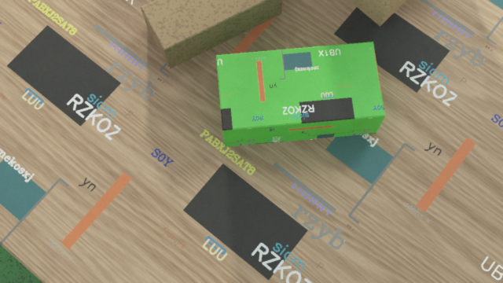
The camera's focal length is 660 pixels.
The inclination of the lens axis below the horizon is 72 deg.
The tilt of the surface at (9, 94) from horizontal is 0 deg.
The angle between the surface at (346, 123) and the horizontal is 90 deg.
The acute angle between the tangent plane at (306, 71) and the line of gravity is 90 deg.
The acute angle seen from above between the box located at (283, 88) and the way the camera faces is 86 deg.
